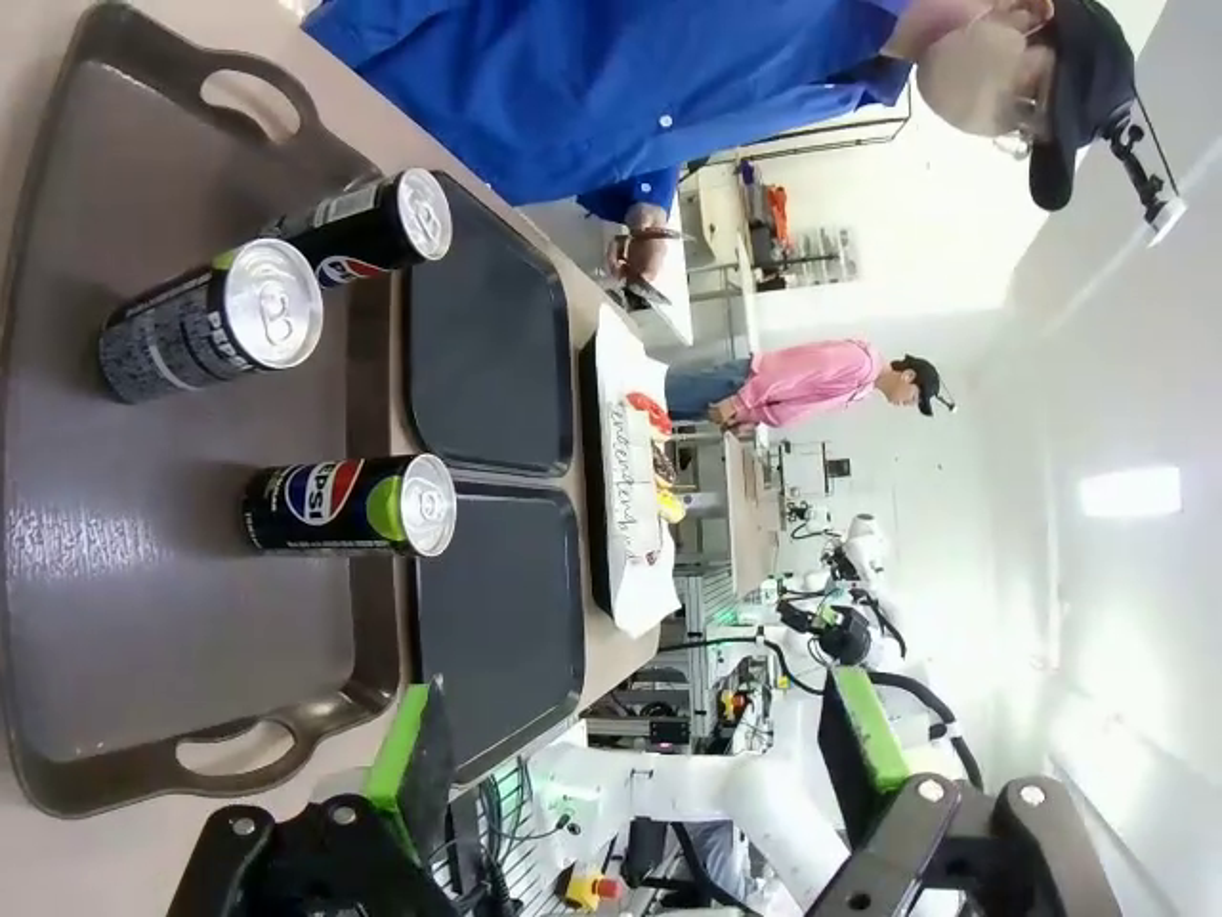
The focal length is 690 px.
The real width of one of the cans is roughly 5 centimeters.
